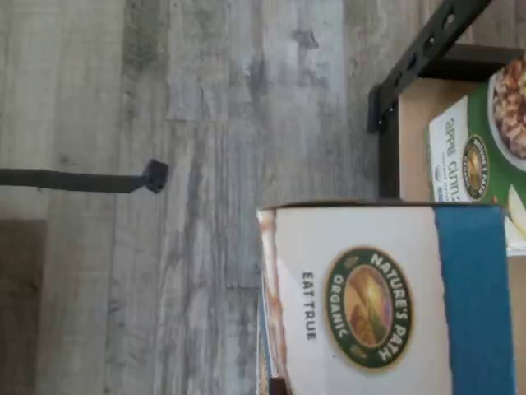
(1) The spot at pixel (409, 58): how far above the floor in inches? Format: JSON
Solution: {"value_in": 5.0}
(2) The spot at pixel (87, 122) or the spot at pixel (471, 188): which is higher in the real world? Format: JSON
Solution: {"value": "spot at pixel (471, 188)"}
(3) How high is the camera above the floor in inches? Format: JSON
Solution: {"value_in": 20.4}
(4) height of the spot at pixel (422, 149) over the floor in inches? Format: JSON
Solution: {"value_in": 3.1}
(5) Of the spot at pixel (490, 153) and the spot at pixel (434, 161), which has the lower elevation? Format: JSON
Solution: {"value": "spot at pixel (434, 161)"}
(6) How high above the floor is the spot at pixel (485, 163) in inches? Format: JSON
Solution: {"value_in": 7.0}
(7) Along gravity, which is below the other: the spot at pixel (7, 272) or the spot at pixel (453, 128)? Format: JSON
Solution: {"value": "spot at pixel (7, 272)"}
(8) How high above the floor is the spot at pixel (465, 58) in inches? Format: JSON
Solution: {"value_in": 5.1}
